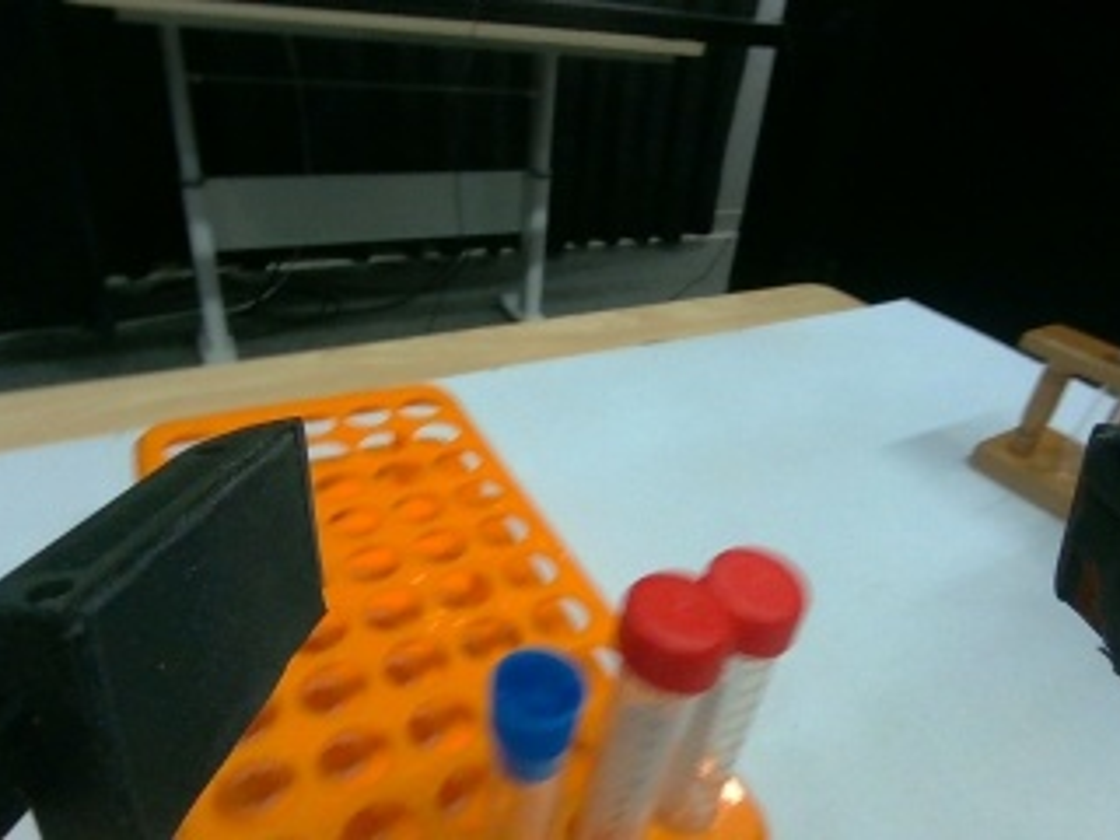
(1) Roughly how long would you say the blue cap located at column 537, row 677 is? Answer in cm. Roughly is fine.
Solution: 2 centimetres
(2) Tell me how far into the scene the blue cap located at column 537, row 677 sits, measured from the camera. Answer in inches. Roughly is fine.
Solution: 5 inches
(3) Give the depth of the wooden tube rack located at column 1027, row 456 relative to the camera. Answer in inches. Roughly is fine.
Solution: 17 inches
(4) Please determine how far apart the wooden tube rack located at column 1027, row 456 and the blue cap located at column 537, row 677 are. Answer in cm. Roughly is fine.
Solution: 39 centimetres
